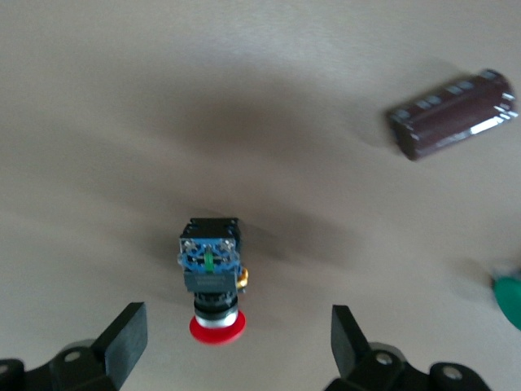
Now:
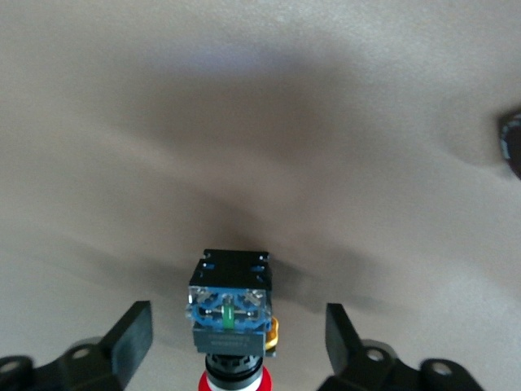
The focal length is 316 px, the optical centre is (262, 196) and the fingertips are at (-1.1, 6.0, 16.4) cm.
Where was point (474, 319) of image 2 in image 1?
[394, 263]
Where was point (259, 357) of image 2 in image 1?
[234, 295]
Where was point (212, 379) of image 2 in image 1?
[199, 313]
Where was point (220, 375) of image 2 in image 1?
[204, 309]
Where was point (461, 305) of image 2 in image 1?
[384, 251]
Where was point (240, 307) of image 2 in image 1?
[217, 254]
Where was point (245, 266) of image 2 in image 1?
[220, 226]
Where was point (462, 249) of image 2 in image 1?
[378, 209]
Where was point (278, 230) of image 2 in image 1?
[244, 202]
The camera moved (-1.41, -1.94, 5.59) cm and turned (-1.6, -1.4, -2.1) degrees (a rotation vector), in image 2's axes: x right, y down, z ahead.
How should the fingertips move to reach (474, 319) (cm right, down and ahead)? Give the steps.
Match in image 1: (394, 263)
Lens distortion: small
Corrected for the turn = (394, 263) rotated by (1.6, 1.4, 2.1) degrees = (400, 259)
Shift in x = 400 − 474 = -74 px
Pixels from centre = 400 − 262 = 138 px
Depth = (focal length × move right − pixels from centre × move ahead) ÷ shift = (316 × (-1.41) − 138 × 5.59) ÷ (-74) = (-445.56 − 771.42) ÷ (-74) = -1216.98 ÷ (-74) = 16.4 cm
Right of the camera ≈ 11.1 cm
Down from the camera ≈ 6.5 cm
From the fingertips = (right, down, depth) − fingertips = (11.1, 6.5, 16.4) − (-1.1, 6.0, 16.4) = (12.2, 0.5, 0.0) cm
Is that point where the fingertips would close? no
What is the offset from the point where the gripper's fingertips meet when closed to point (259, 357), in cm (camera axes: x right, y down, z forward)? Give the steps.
Match in image 1: (234, 295)
Lens distortion: small
Corrected for the turn = (234, 295) rotated by (1.6, 1.4, 2.1) degrees = (239, 284)
Shift in y = 284 − 357 = -73 px
Pixels from centre = 284 − 196 = 88 px
Depth = (focal length × move down − pixels from centre × move ahead) ÷ shift = (316 × (-1.94) − 88 × 5.59) ÷ (-73) = (-613.04 − 491.92) ÷ (-73) = -1104.96 ÷ (-73) = 15.1 cm
Right of the camera = (x − centre x) × depth ÷ focal length = (259 − 262) × 15.1 ÷ 316 = -0.1 cm
Down from the camera = (y − centre y) × depth ÷ focal length = (357 − 196) × 15.1 ÷ 316 = 7.7 cm
From the fingertips = (right, down, depth) − fingertips = (-0.1, 7.7, 15.1) − (-1.1, 6.0, 16.4) = (1.0, 1.7, -1.3) cm
Is that point where the fingertips would close? maybe
